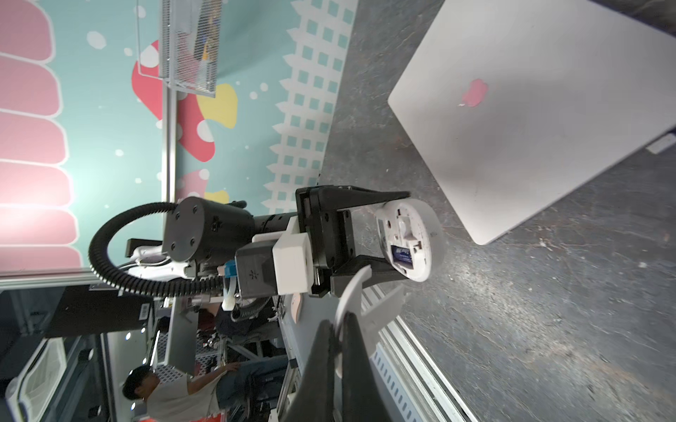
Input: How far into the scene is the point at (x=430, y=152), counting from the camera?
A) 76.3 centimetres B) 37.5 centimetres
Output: B)
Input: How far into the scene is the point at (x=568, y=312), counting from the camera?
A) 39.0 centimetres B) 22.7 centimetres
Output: B)
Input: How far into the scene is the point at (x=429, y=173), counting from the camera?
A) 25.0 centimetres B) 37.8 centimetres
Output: B)
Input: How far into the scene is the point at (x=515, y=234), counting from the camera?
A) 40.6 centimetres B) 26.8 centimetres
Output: B)
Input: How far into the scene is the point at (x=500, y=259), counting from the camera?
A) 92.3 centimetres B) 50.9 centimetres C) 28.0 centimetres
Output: C)
